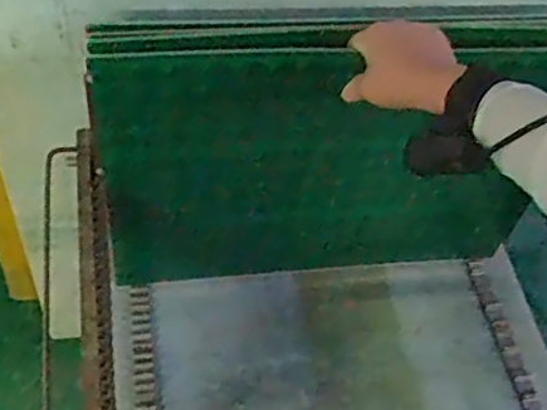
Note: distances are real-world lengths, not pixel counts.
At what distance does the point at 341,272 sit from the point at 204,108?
39.3 cm

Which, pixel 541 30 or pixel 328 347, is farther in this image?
pixel 328 347

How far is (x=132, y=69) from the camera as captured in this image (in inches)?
28.55

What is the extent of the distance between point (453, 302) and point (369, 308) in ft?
0.421

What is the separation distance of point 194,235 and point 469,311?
417mm

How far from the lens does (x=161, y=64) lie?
72.1 cm

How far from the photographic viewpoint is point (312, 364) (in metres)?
1.013

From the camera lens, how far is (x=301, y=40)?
74.0 centimetres

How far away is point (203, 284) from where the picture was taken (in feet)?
3.463

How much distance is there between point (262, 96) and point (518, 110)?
292 mm

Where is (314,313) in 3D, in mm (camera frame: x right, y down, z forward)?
(60, 156, 1060)

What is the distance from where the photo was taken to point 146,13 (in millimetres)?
800

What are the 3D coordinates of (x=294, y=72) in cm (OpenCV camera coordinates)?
(2.2, -13.7, 75.7)

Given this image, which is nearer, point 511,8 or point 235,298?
point 511,8

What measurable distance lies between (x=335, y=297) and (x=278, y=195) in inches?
8.03

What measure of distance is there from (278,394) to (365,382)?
0.121 m

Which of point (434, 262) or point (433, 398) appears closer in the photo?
point (433, 398)

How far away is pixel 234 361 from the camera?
3.298 feet

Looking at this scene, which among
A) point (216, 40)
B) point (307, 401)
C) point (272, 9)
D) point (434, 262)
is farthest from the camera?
point (434, 262)

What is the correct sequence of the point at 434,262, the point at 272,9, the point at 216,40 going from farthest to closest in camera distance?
the point at 434,262
the point at 272,9
the point at 216,40

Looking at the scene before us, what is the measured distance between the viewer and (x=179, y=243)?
1.005m

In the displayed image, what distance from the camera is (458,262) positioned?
1116 millimetres

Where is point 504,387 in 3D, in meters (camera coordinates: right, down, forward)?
(0.318, 0.251, 1.013)
